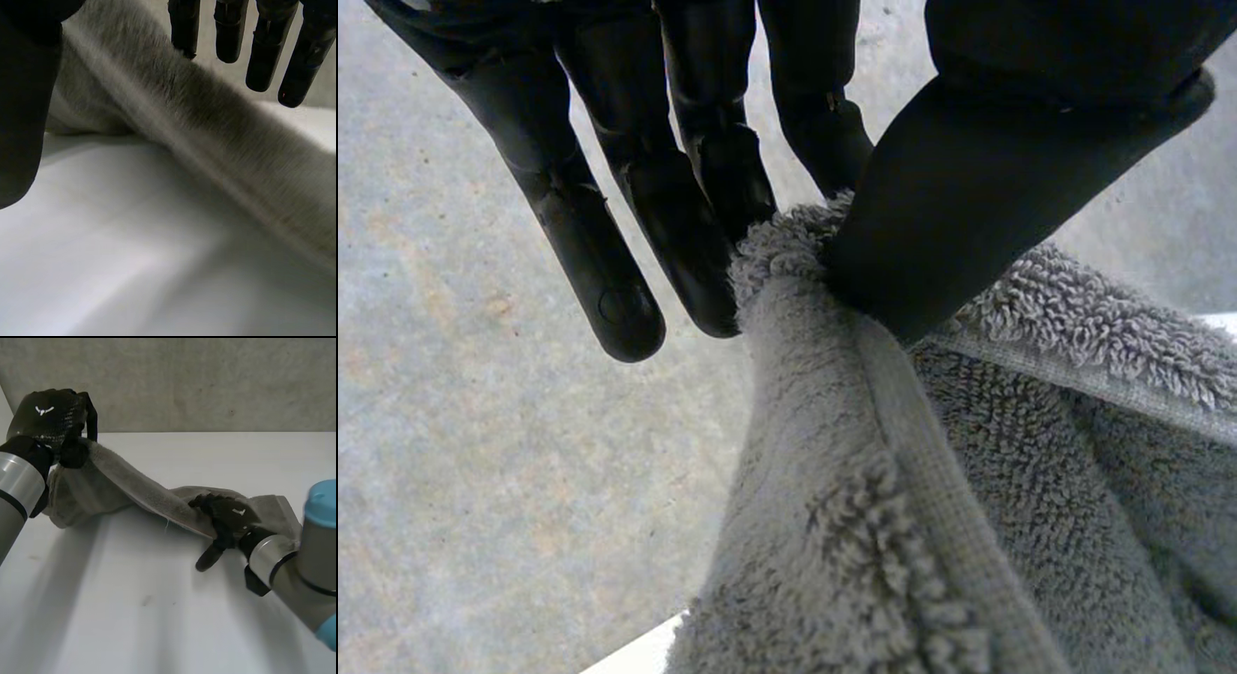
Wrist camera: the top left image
Pixel column 9, row 304 is at a depth of 235 mm.
Going straight from pixel column 75, row 287 to pixel column 166, row 274 covers 75 mm.
The estimated depth of pixel column 88, row 241 from the camera is 279 mm.
Along the camera's viewing axis, pixel column 171, row 246 is 266 mm out.
Pixel column 88, row 241 and pixel column 171, row 246 sit about 79 mm from each other.
Along the camera's viewing axis, pixel column 166, row 274 is 243 mm out.
From the viewpoint of this photo, pixel column 0, row 280 is 253 mm away.
